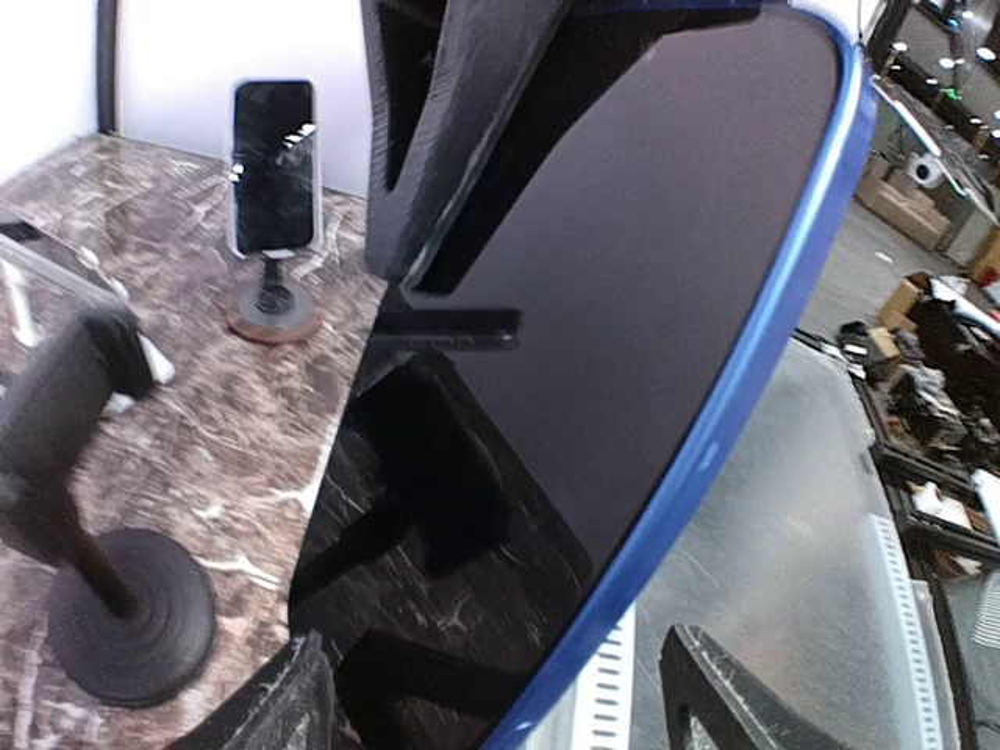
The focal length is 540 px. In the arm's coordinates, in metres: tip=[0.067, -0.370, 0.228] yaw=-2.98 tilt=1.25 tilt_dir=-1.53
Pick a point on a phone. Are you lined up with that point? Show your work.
Phone: at (272, 171)
Spot straight below the gripper: below the picture
Error right in the picture: about -0.152 m
Error up in the picture: about 0.361 m
Picture right, in the arm's axes = (cos(yaw), sin(yaw)) = (cos(-2.98), sin(-2.98)) = (-0.987, -0.161)
Picture up, in the arm's axes = (-sin(yaw), cos(yaw)) = (0.161, -0.987)
Move = error right * picture right + error up * picture up = -0.152 * (-0.987, -0.161) + 0.361 * (0.161, -0.987) = (0.208, -0.332) m
Target = tip + move = (0.067, -0.370) + (0.208, -0.332) = (0.275, -0.702) m
Distance to move = sqrt(0.208^2 + (-0.332)^2) = 0.392 m
Lined up (within 0.02 m)? 0.392 >= 0.02, so no
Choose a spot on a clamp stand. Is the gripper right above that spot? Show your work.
Clamp stand: at (275, 308)
Spot straight below the gripper: below the picture
Error right in the picture: about -0.131 m
Error up in the picture: about 0.336 m
Picture right, in the arm's axes = (cos(yaw), sin(yaw)) = (cos(-2.98), sin(-2.98)) = (-0.987, -0.161)
Picture up, in the arm's axes = (-sin(yaw), cos(yaw)) = (0.161, -0.987)
Move = error right * picture right + error up * picture up = -0.131 * (-0.987, -0.161) + 0.336 * (0.161, -0.987) = (0.183, -0.311) m
Target = tip + move = (0.067, -0.370) + (0.183, -0.311) = (0.250, -0.681) m
Distance to move = sqrt(0.183^2 + (-0.311)^2) = 0.361 m
Lined up (within 0.02 m)? 0.361 >= 0.02, so no
